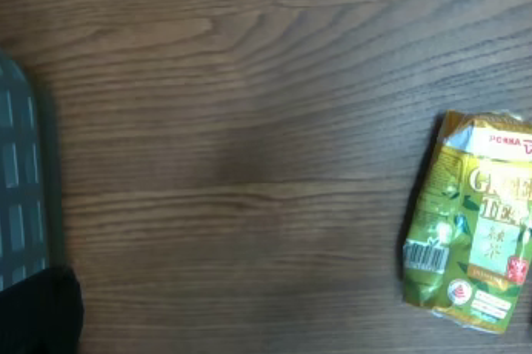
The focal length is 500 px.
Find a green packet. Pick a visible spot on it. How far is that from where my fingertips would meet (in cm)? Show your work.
Where the fingertips would meet: at (329, 294), depth ≈ 9.5 cm
Green packet: at (471, 243), depth ≈ 31.1 cm
Forward = object depth − fingertip depth = 31.1 − 9.5 = 21.6 cm
Right of the fingertips ≈ 8.6 cm
Down from the fingertips ≈ 4.5 cm
Straight-line distance = √(forward² + right² + down²) = √(21.6² + 8.6² + 4.5²) = 23.7 cm
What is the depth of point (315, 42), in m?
0.361
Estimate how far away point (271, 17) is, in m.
0.364
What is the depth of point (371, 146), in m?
0.354
